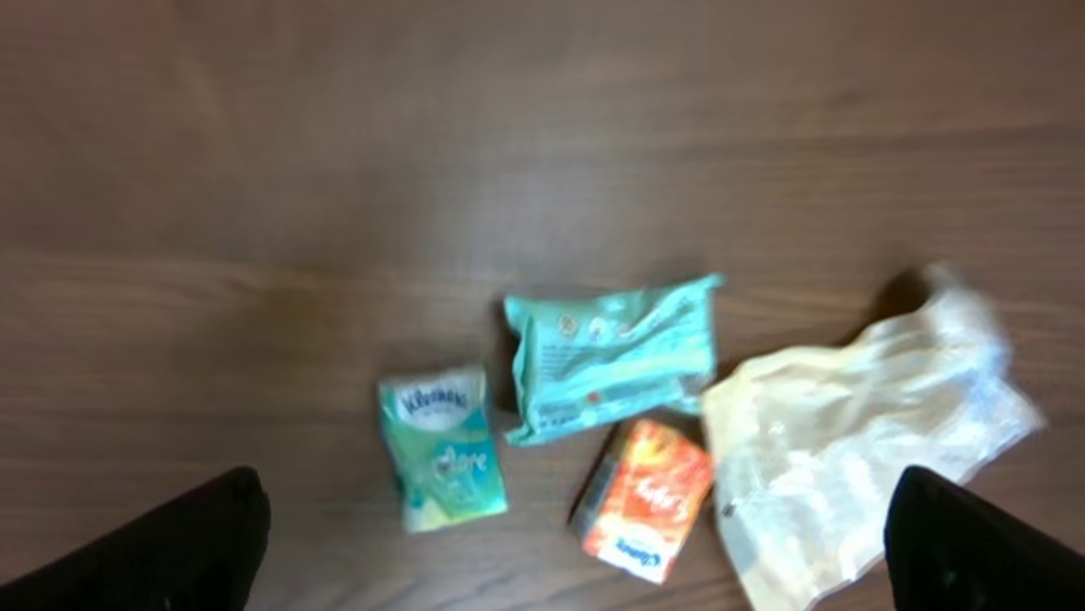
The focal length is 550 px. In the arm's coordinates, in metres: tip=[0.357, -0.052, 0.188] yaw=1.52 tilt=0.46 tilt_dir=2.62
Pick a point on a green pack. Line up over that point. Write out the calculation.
Green pack: at (434, 406)
Where the gripper would land: (459, 353)
Error right in the picture ≈ -0.013 m
Error up in the picture ≈ -0.021 m
Picture right, in the arm's axes = (cos(yaw), sin(yaw)) = (cos(1.52), sin(1.52)) = (0.051, 0.999)
Picture up, in the arm's axes = (-sin(yaw), cos(yaw)) = (-0.999, 0.051)
Move = error right × picture right + error up × picture up = -0.013 × (0.051, 0.999) + (-0.021) × (-0.999, 0.051) = (0.020, -0.014) m
New position = tip + move = (0.357, -0.052) + (0.020, -0.014) = (0.377, -0.066) m
Distance to move = √(0.020² + (-0.014)²) = 0.024 m
Lined up before the move (within 0.02 m)? 0.024 ≥ 0.02, so no
